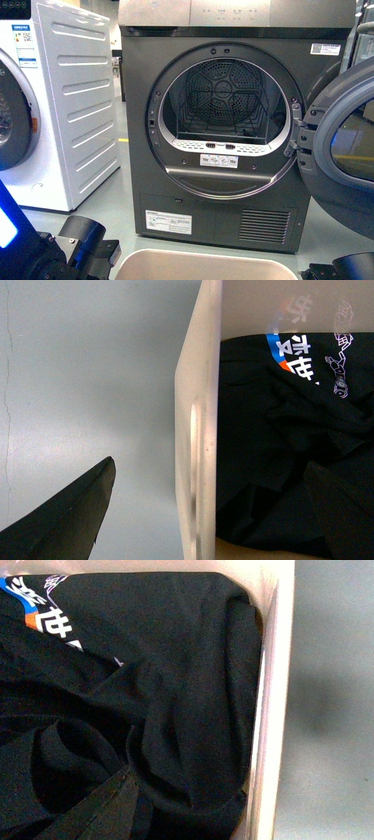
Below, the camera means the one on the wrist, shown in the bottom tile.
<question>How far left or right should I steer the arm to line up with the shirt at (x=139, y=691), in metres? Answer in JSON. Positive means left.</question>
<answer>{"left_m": 0.081}</answer>
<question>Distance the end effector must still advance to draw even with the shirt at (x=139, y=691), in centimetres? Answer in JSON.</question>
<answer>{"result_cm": 14.0}</answer>
